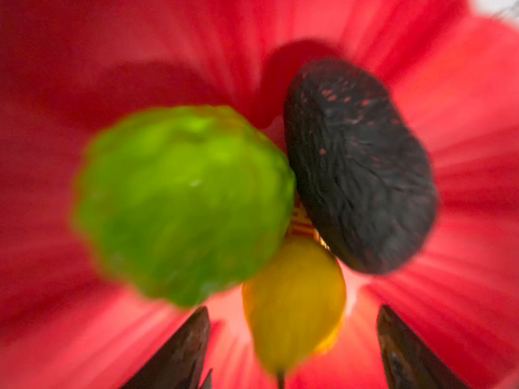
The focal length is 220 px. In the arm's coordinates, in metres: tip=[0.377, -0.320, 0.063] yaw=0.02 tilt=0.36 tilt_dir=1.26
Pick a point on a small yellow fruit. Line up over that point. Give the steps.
Small yellow fruit: pixel (295, 295)
Going straight down, the gripper lands at: (290, 320)
Offset right in the picture ≈ 0.001 m
Offset up in the picture ≈ 0.013 m
Picture right, in the arm's axes = (cos(yaw), sin(yaw)) = (cos(0.02), sin(0.02)) = (1.000, 0.020)
Picture up, in the arm's axes = (-sin(yaw), cos(yaw)) = (-0.020, 1.000)
Move = offset right × picture right + offset up × picture up = 0.001 × (1.000, 0.020) + 0.013 × (-0.020, 1.000) = (0.001, 0.013) m
Target = tip + move = (0.377, -0.320) + (0.001, 0.013) = (0.378, -0.307) m
Distance to move = √(0.001² + 0.013²) = 0.013 m
Lined up to begin with (within 0.02 m)? 0.013 < 0.02, so yes
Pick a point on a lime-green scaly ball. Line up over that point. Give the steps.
Lime-green scaly ball: pixel (185, 185)
Going straight down, the gripper lands at: (290, 320)
Offset right in the picture ≈ -0.029 m
Offset up in the picture ≈ 0.057 m
Picture right, in the arm's axes = (cos(yaw), sin(yaw)) = (cos(0.02), sin(0.02)) = (1.000, 0.020)
Picture up, in the arm's axes = (-sin(yaw), cos(yaw)) = (-0.020, 1.000)
Move = offset right × picture right + offset up × picture up = -0.029 × (1.000, 0.020) + 0.057 × (-0.020, 1.000) = (-0.030, 0.056) m
Target = tip + move = (0.377, -0.320) + (-0.030, 0.056) = (0.347, -0.264) m
Distance to move = √((-0.030)² + 0.056²) = 0.064 m
Lined up to begin with (within 0.02 m)? 0.064 ≥ 0.02, so no
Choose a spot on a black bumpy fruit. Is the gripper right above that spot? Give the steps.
Black bumpy fruit: pixel (358, 158)
Going straight down, the gripper lands at: (290, 320)
Offset right in the picture ≈ 0.022 m
Offset up in the picture ≈ 0.064 m
Picture right, in the arm's axes = (cos(yaw), sin(yaw)) = (cos(0.02), sin(0.02)) = (1.000, 0.020)
Picture up, in the arm's axes = (-sin(yaw), cos(yaw)) = (-0.020, 1.000)
Move = offset right × picture right + offset up × picture up = 0.022 × (1.000, 0.020) + 0.064 × (-0.020, 1.000) = (0.021, 0.064) m
Target = tip + move = (0.377, -0.320) + (0.021, 0.064) = (0.398, -0.256) m
Distance to move = √(0.021² + 0.064²) = 0.067 m
Lined up (within 0.02 m)? 0.067 ≥ 0.02, so no
